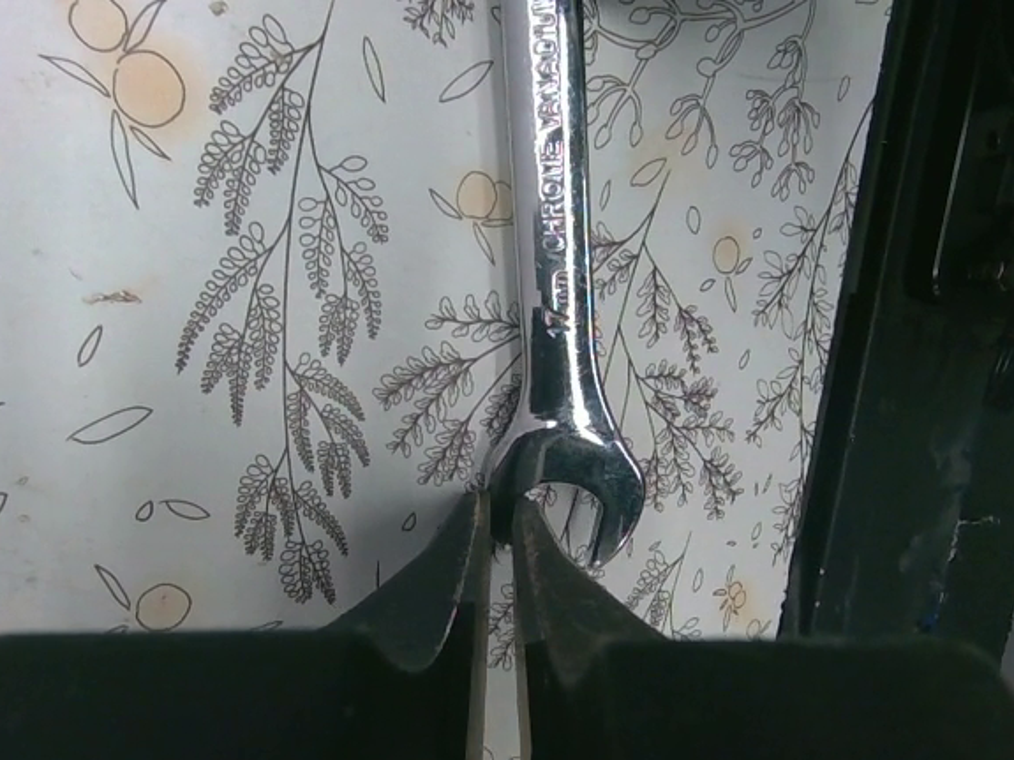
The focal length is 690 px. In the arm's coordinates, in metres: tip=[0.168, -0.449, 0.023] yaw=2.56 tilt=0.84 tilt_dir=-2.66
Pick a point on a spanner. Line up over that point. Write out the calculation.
Spanner: pixel (561, 439)
Spot straight below the gripper: (500, 513)
Gap right in the picture: about 0.010 m
Gap up in the picture: about 0.016 m
Picture right, in the arm's axes = (cos(yaw), sin(yaw)) = (cos(2.56), sin(2.56)) = (-0.836, 0.549)
Picture up, in the arm's axes = (-sin(yaw), cos(yaw)) = (-0.549, -0.836)
Move = gap right * picture right + gap up * picture up = 0.010 * (-0.836, 0.549) + 0.016 * (-0.549, -0.836) = (-0.017, -0.008) m
Target = tip + move = (0.168, -0.449) + (-0.017, -0.008) = (0.151, -0.457) m
Length of the move = sqrt((-0.017)^2 + (-0.008)^2) = 0.019 m
Already lined up (within 0.02 m)? 0.019 < 0.02, so yes
